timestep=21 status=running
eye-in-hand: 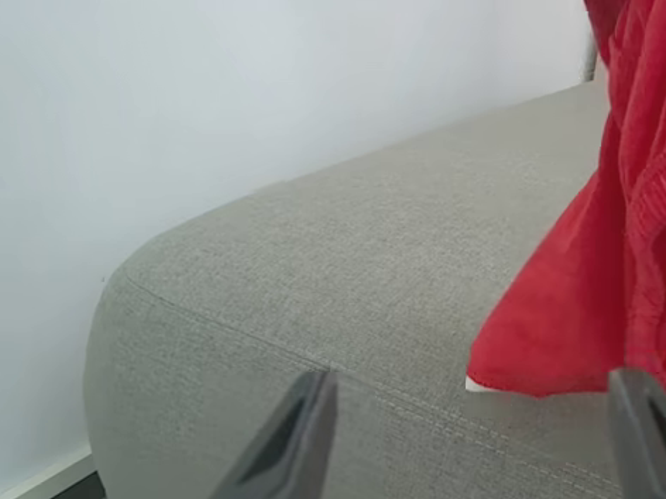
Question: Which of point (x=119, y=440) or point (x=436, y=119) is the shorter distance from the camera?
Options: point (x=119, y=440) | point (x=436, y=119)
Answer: point (x=119, y=440)

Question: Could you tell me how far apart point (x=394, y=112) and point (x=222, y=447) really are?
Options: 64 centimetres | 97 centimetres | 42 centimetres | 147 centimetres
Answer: 64 centimetres

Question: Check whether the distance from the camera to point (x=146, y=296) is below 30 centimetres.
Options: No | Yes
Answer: No

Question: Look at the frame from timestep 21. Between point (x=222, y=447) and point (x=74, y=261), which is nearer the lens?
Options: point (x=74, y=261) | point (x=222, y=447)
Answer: point (x=222, y=447)

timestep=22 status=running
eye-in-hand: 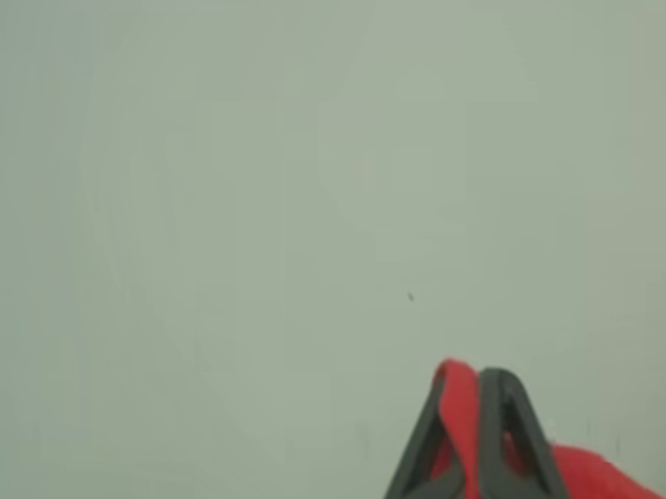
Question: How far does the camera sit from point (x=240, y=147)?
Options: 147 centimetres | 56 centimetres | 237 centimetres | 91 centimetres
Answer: 56 centimetres

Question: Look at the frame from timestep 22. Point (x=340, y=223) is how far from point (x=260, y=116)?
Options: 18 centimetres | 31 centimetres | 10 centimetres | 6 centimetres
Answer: 10 centimetres

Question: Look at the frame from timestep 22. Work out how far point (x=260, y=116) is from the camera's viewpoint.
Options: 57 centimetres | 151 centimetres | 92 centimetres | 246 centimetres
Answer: 57 centimetres

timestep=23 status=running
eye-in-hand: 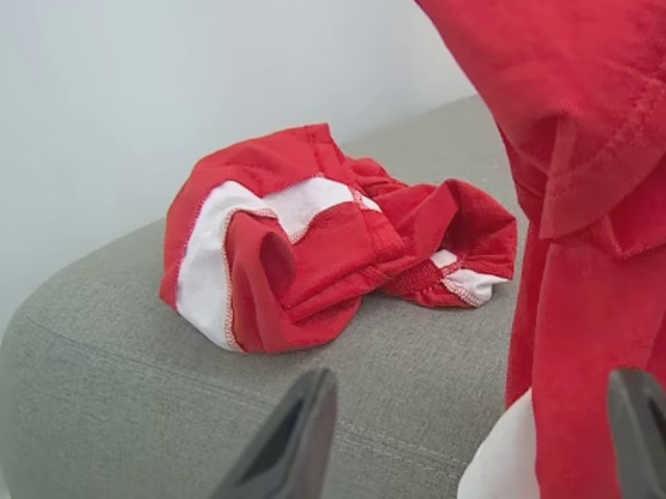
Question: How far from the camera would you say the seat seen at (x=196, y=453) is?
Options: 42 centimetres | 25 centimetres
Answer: 42 centimetres

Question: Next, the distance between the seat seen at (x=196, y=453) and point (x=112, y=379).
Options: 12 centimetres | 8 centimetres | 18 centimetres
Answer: 8 centimetres

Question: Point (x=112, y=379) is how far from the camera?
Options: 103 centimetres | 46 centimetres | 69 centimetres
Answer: 46 centimetres

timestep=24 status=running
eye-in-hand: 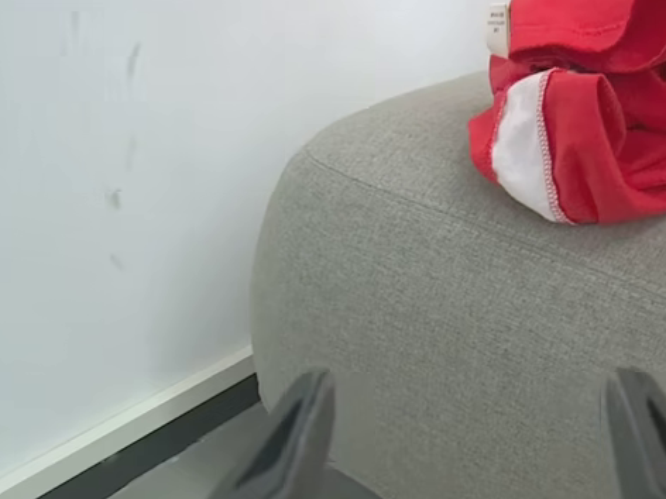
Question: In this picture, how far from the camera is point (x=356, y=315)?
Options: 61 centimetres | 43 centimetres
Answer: 43 centimetres

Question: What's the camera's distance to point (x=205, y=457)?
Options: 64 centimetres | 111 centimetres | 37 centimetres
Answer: 64 centimetres

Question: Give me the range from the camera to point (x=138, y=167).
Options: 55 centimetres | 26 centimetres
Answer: 55 centimetres

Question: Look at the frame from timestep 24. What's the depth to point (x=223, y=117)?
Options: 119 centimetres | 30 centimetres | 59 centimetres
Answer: 59 centimetres

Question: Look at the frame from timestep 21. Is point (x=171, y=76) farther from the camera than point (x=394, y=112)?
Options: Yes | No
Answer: No

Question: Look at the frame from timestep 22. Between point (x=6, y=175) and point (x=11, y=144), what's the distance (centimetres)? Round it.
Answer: 2 centimetres

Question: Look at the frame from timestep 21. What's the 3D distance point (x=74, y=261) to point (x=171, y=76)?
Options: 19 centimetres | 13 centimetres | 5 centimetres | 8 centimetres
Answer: 19 centimetres

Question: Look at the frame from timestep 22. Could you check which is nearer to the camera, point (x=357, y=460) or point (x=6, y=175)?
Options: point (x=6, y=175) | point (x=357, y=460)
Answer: point (x=6, y=175)

